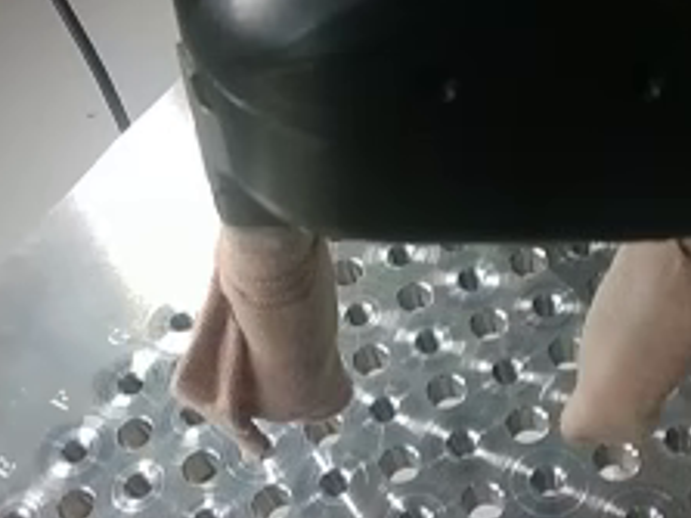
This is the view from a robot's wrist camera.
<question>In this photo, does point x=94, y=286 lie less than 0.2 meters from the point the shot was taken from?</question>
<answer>No.</answer>
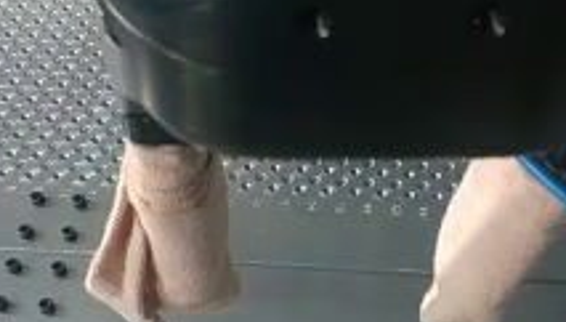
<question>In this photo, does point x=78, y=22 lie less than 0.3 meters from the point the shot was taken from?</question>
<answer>No.</answer>
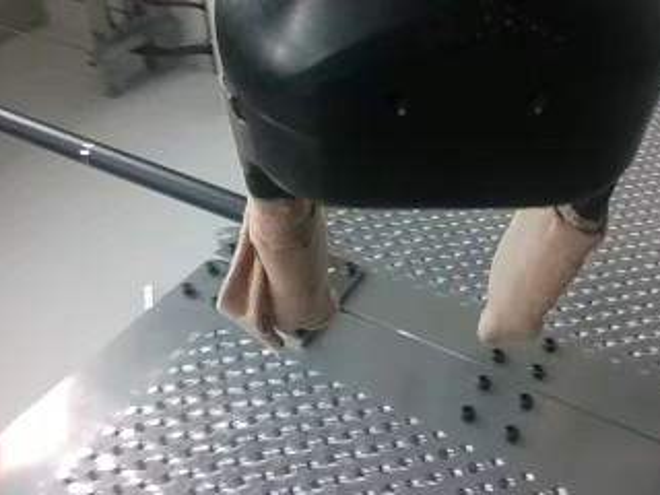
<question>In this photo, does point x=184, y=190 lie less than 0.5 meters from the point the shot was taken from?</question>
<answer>No.</answer>
